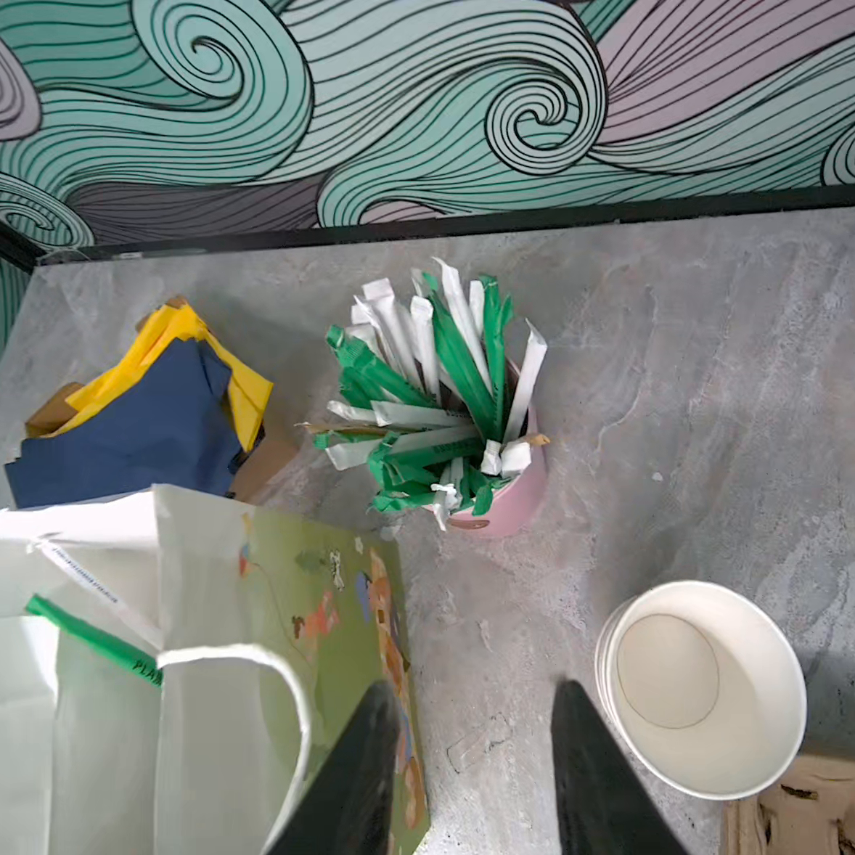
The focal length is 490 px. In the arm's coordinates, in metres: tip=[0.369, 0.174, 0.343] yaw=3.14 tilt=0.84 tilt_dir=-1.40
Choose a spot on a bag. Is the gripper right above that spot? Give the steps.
Bag: at (3, 679)
Spot straight below the gripper: (546, 642)
Error right in the picture ≈ -0.246 m
Error up in the picture ≈ -0.006 m
Picture right, in the arm's axes = (cos(yaw), sin(yaw)) = (cos(3.14), sin(3.14)) = (-1.000, 0.002)
Picture up, in the arm's axes = (-sin(yaw), cos(yaw)) = (-0.002, -1.000)
Move = error right × picture right + error up × picture up = -0.246 × (-1.000, 0.002) + (-0.006) × (-0.002, -1.000) = (0.246, 0.006) m
Target = tip + move = (0.369, 0.174) + (0.246, 0.006) = (0.615, 0.180) m
Length of the move = √(0.246² + 0.006²) = 0.246 m
Lined up (within 0.02 m)? 0.246 ≥ 0.02, so no
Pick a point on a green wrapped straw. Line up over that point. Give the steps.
Green wrapped straw: at (94, 641)
Spot straight below the gripper: (546, 642)
Error right in the picture ≈ -0.227 m
Error up in the picture ≈ 0.009 m
Picture right, in the arm's axes = (cos(yaw), sin(yaw)) = (cos(3.14), sin(3.14)) = (-1.000, 0.002)
Picture up, in the arm's axes = (-sin(yaw), cos(yaw)) = (-0.002, -1.000)
Move = error right × picture right + error up × picture up = -0.227 × (-1.000, 0.002) + 0.009 × (-0.002, -1.000) = (0.227, -0.009) m
Target = tip + move = (0.369, 0.174) + (0.227, -0.009) = (0.596, 0.165) m
Length of the move = √(0.227² + (-0.009)²) = 0.227 m
Lined up already (within 0.02 m)? 0.227 ≥ 0.02, so no
